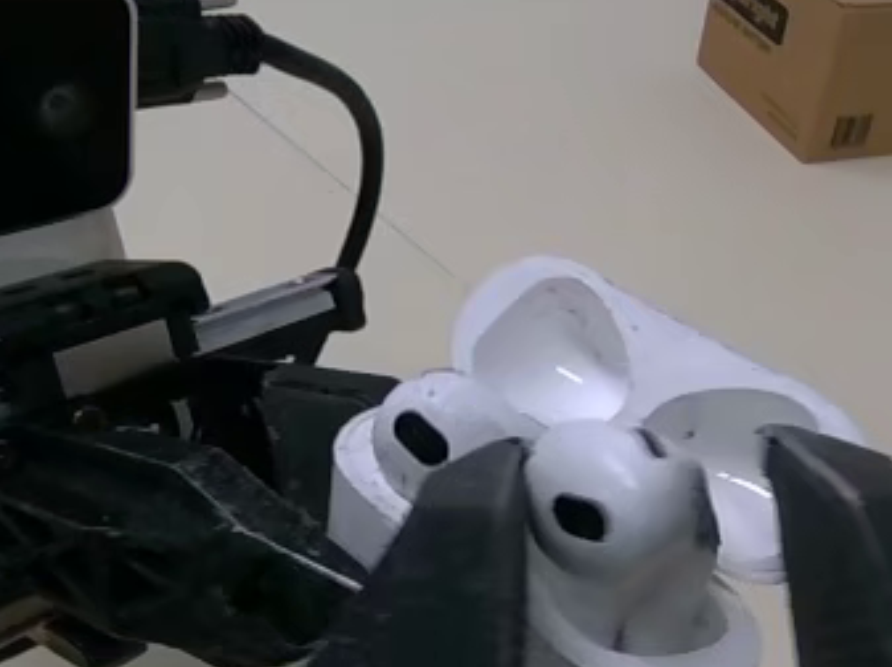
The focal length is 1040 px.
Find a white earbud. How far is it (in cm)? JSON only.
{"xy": [623, 514], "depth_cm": 9.3}
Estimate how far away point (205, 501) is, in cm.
11.8
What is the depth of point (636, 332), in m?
0.118
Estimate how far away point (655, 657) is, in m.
0.100
